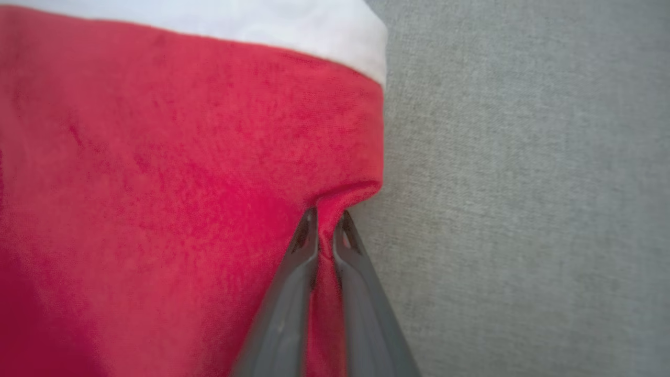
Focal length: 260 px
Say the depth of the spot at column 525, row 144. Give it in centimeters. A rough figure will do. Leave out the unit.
11
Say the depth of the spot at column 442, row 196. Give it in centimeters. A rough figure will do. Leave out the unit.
10
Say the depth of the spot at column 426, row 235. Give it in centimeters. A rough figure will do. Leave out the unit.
10
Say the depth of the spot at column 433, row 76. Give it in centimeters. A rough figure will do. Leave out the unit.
12
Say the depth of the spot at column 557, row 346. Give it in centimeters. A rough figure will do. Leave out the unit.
9
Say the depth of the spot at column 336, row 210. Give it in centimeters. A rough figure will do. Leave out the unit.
9
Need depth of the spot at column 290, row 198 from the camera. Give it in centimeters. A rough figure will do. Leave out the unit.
10
